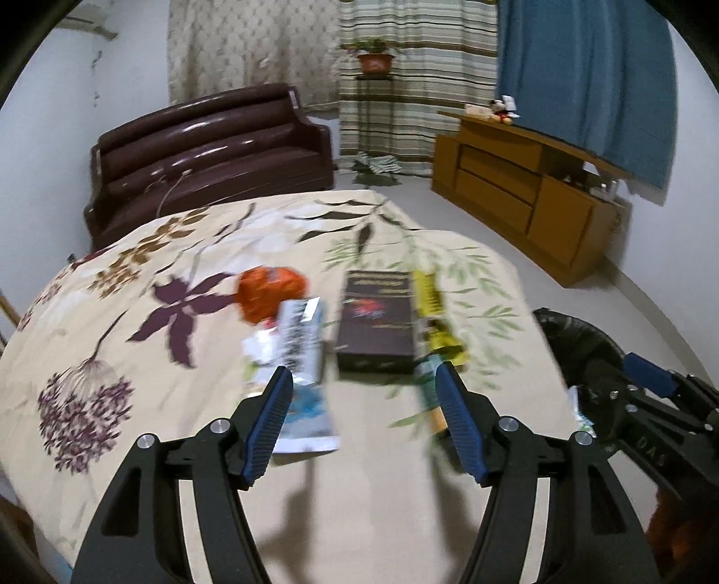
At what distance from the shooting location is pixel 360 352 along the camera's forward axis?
0.554 ft

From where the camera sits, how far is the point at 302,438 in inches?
5.52

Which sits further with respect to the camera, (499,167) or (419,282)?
(499,167)

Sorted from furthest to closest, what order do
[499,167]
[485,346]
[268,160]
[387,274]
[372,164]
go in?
1. [372,164]
2. [268,160]
3. [499,167]
4. [387,274]
5. [485,346]

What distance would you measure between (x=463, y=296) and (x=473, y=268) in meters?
0.045

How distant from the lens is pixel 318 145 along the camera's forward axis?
1.803 m

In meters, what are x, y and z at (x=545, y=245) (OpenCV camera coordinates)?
(0.961, -0.299, 1.205)

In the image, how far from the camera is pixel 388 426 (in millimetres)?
153

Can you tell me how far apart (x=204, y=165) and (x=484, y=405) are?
90.29 inches

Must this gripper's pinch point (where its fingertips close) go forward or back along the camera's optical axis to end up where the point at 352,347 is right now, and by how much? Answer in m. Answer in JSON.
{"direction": "forward", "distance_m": 0.041}

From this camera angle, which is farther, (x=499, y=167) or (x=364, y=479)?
(x=499, y=167)

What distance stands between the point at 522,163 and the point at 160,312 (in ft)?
5.117

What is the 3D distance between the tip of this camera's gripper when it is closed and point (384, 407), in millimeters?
47

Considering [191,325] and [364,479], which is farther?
[191,325]

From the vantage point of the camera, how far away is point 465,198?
1.720 meters

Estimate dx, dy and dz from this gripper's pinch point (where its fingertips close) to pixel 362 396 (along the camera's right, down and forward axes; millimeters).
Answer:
(0, 25, 38)

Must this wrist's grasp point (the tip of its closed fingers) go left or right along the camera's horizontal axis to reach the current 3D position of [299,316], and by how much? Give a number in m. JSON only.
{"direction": "left", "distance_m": 0.041}

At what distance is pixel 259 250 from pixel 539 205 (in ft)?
4.636

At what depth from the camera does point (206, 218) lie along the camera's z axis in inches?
16.28

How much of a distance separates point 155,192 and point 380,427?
2.090 meters

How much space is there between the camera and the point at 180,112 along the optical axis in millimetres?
1413

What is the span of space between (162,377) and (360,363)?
0.156m

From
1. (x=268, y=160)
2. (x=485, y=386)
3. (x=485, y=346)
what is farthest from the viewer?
(x=268, y=160)

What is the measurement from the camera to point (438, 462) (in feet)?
0.439

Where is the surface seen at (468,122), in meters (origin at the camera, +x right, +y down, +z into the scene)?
(0.650, -1.120, 1.362)

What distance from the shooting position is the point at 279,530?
103 millimetres

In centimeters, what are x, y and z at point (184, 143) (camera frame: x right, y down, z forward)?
(-141.1, -124.8, 156.5)
